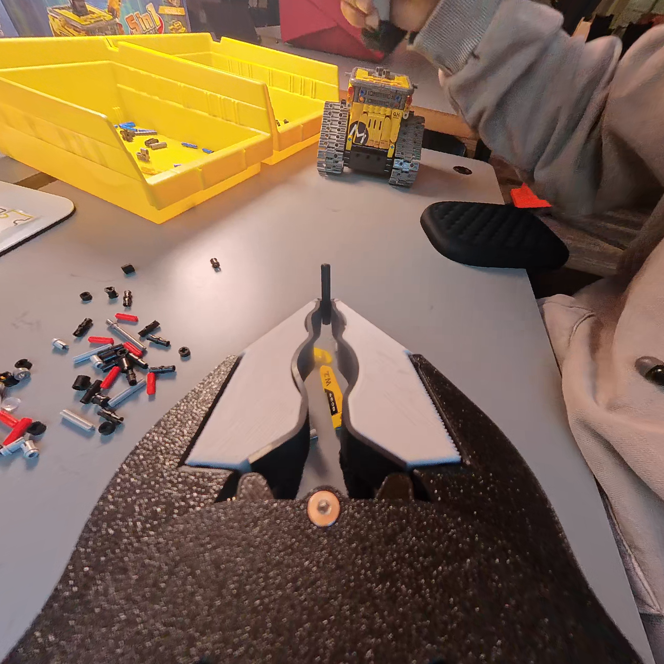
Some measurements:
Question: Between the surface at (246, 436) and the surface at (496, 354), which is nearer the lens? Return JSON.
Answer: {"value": "surface at (246, 436)"}

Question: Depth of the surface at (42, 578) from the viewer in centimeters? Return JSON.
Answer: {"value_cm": 13.0}

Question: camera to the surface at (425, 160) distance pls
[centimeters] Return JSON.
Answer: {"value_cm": 53.3}

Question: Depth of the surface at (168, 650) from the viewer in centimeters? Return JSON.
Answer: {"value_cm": 3.7}

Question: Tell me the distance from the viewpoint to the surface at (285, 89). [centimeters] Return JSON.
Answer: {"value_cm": 52.8}

